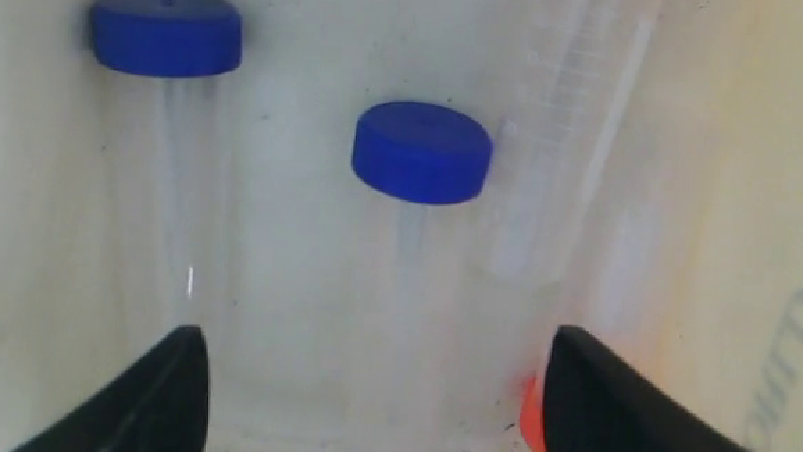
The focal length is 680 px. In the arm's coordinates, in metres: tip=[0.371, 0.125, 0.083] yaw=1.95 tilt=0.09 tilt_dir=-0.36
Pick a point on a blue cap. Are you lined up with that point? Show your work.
Blue cap: at (421, 153)
Where the gripper would land: (396, 189)
Gap right in the image ≈ 0.007 m
Gap up in the image ≈ 0.022 m
Image right, in the arm's axes = (cos(yaw), sin(yaw)) = (cos(1.95), sin(1.95)) = (-0.370, 0.929)
Image up, in the arm's axes = (-sin(yaw), cos(yaw)) = (-0.929, -0.370)
Move = gap right × image right + gap up × image up = 0.007 × (-0.370, 0.929) + 0.022 × (-0.929, -0.370) = (-0.023, -0.002) m
New position = tip + move = (0.371, 0.125) + (-0.023, -0.002) = (0.348, 0.123) m
Distance to move = √((-0.023)² + (-0.002)²) = 0.023 m
Lined up (within 0.02 m)? 0.023 ≥ 0.02, so no
